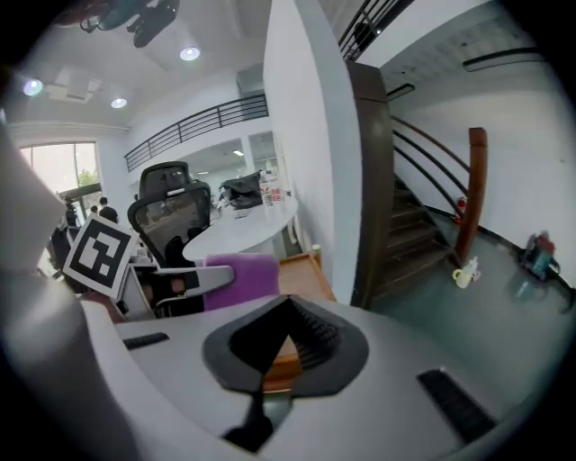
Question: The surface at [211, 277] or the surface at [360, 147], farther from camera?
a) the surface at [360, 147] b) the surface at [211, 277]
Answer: a

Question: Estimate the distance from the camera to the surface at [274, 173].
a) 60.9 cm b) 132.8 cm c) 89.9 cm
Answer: a

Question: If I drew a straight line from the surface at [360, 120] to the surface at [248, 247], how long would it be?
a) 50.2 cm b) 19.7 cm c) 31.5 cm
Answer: a

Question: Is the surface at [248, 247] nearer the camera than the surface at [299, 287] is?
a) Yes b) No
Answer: b

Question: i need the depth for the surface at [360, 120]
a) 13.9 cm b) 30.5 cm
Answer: b

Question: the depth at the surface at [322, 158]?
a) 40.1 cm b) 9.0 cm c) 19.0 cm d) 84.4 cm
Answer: a

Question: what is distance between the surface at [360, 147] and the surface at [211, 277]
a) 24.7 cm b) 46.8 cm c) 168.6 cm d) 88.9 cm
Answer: b

